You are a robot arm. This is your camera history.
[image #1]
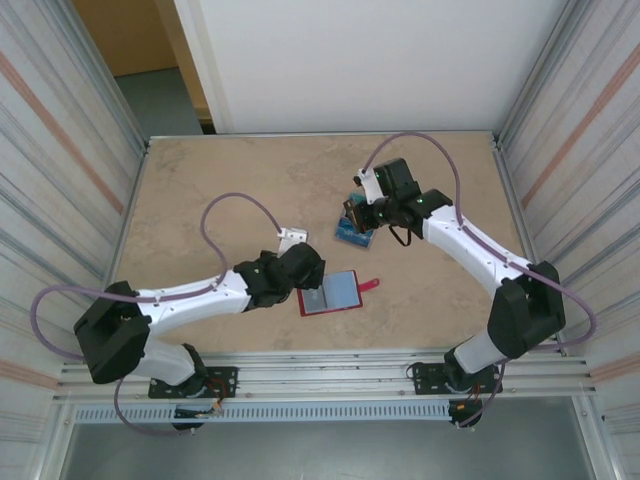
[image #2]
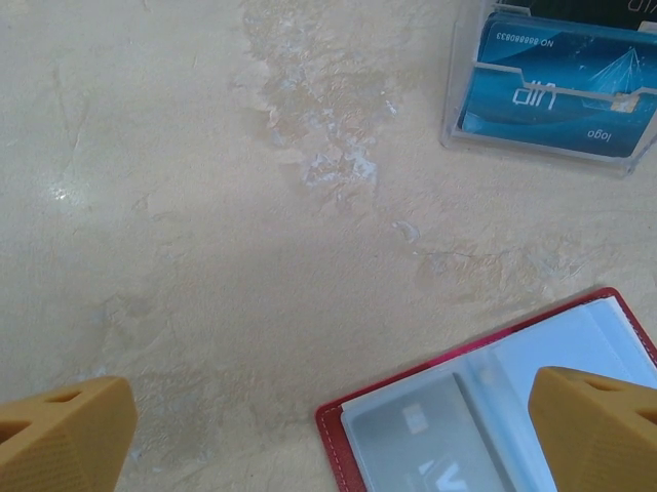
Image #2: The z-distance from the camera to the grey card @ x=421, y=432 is 17.1 centimeters.
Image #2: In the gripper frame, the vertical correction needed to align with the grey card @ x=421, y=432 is 7.6 centimeters down.
